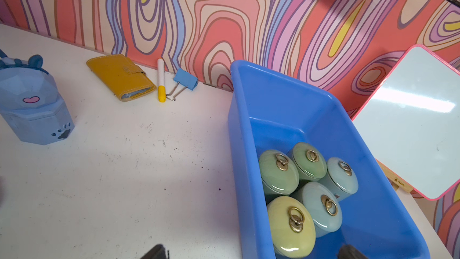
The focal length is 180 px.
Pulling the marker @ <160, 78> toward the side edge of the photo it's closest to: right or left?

left

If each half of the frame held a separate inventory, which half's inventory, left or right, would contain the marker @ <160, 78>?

left

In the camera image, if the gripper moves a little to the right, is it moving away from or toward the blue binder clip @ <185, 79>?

away from

